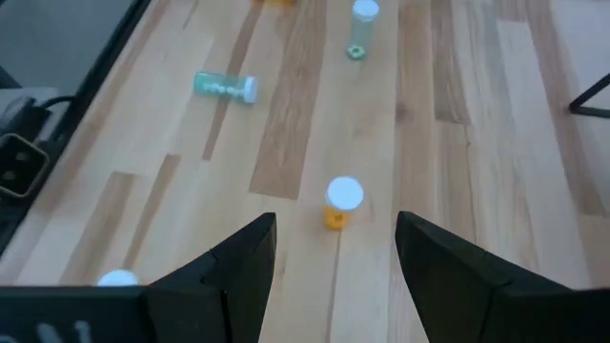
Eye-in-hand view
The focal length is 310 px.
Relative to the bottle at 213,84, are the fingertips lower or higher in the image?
lower
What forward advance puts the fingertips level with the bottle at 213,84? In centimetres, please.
23.3
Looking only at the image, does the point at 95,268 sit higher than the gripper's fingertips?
no
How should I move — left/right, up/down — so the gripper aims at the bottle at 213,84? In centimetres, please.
left by 11.0, up by 3.0
